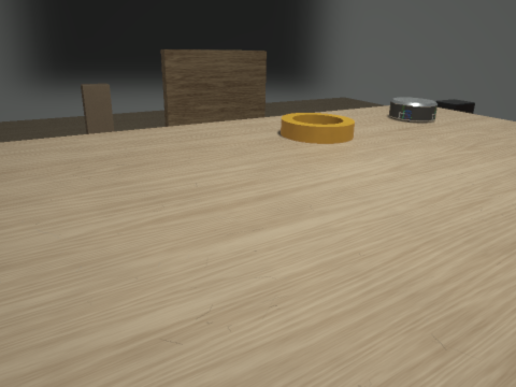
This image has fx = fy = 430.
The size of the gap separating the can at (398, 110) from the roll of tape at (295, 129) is 15.7 cm.
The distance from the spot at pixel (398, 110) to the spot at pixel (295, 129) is 26.6 cm.
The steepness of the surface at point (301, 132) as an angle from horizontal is 90°.
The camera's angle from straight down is 69°.
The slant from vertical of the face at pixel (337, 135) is 0°.
